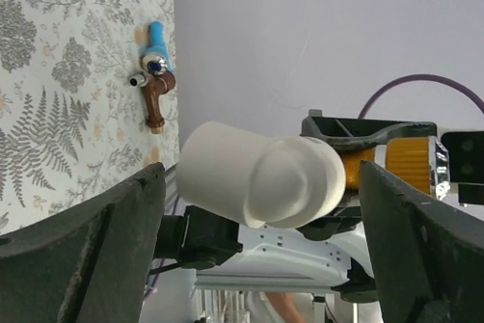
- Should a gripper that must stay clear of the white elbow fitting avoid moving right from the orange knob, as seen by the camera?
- no
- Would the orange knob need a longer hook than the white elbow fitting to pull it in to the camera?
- yes
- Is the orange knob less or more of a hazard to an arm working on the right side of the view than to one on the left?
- more
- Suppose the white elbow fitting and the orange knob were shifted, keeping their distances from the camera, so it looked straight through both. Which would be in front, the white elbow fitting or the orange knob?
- the white elbow fitting
